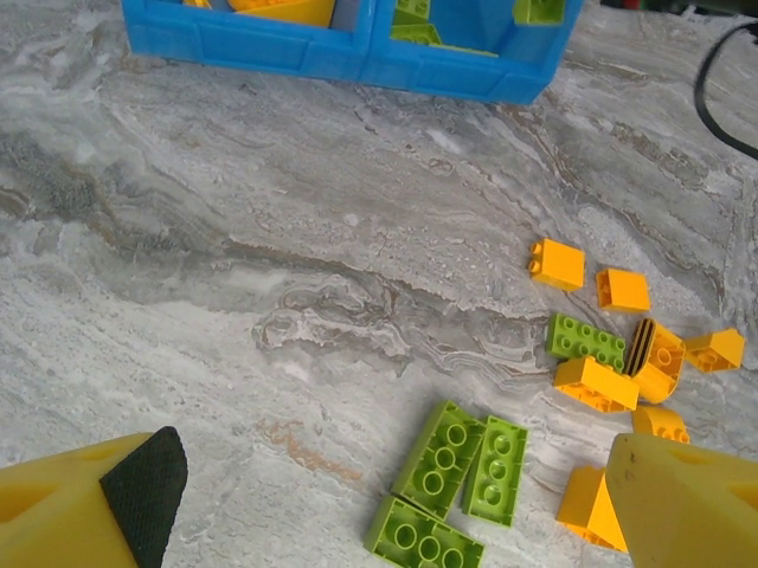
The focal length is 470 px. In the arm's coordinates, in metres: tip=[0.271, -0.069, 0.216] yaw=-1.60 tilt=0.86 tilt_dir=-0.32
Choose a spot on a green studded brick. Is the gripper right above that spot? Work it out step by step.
Green studded brick: pixel (586, 341)
Spot straight below the gripper: (285, 461)
Gap right in the image ≈ 0.220 m
Gap up in the image ≈ 0.086 m
Image right, in the arm's axes = (cos(yaw), sin(yaw)) = (cos(-1.60), sin(-1.60)) = (-0.029, -1.000)
Image up, in the arm's axes = (-sin(yaw), cos(yaw)) = (1.000, -0.029)
Move = gap right × image right + gap up × image up = 0.220 × (-0.029, -1.000) + 0.086 × (1.000, -0.029) = (0.080, -0.222) m
New position = tip + move = (0.271, -0.069) + (0.080, -0.222) = (0.351, -0.291) m
Length of the move = √(0.080² + (-0.222)²) = 0.236 m
Lined up (within 0.02 m)? 0.236 ≥ 0.02, so no
